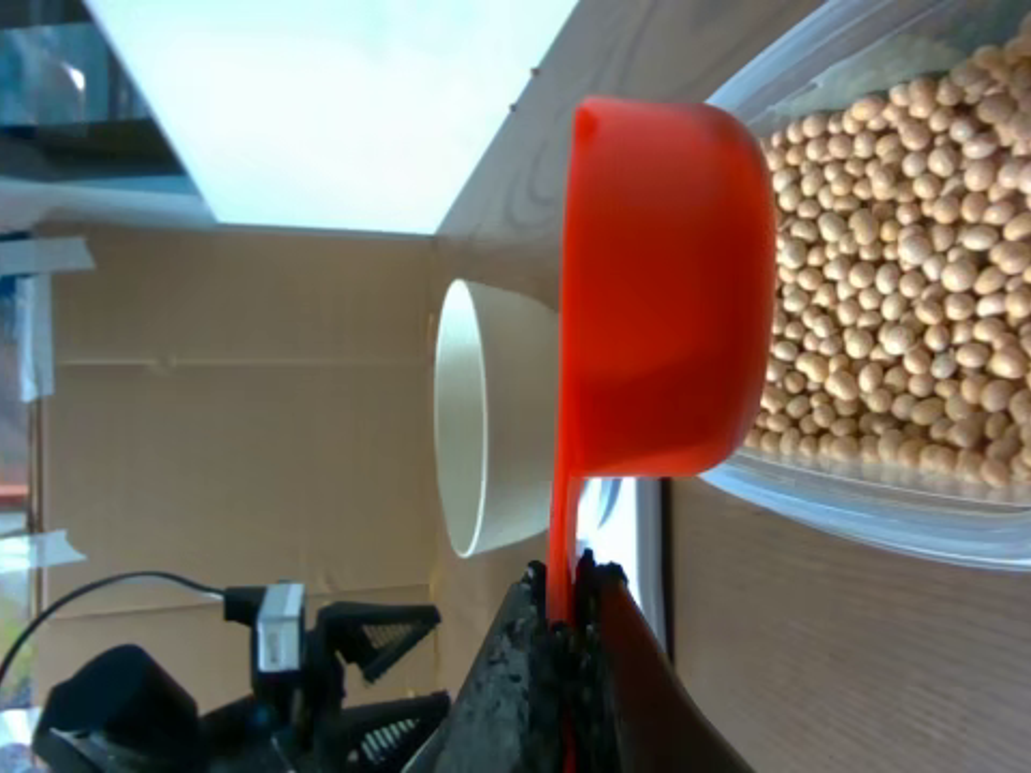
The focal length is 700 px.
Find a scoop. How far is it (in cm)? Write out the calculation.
Location: (666, 293)
Edges: (562, 358), (763, 368)
Apparent span = sqrt((763 - 562)**2 + (368 - 358)**2) = 201 px
True span ~ 2.8 cm
Distance from the camera = focal length * true span / apparent span = 700 * 2.8 / 201 = 9.8 cm
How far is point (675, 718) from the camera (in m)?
0.060
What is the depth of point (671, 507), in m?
0.381
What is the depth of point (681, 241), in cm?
9.2
